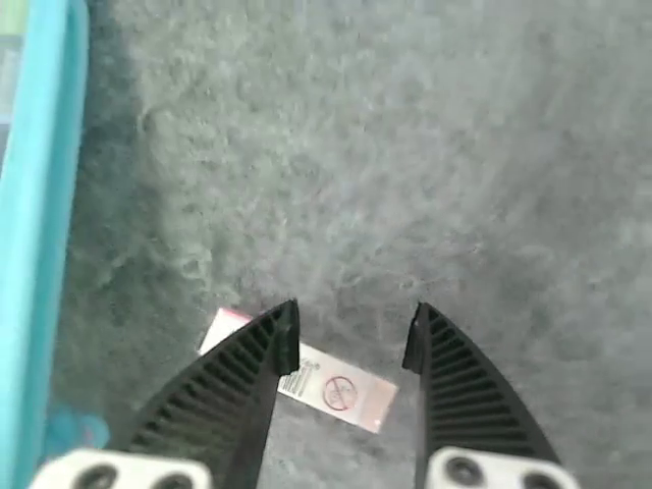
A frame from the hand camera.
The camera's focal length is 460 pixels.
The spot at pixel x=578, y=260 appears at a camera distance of 165 mm.
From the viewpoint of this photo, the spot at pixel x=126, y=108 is 171 mm away.
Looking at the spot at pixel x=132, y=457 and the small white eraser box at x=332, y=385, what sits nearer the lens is the spot at pixel x=132, y=457.
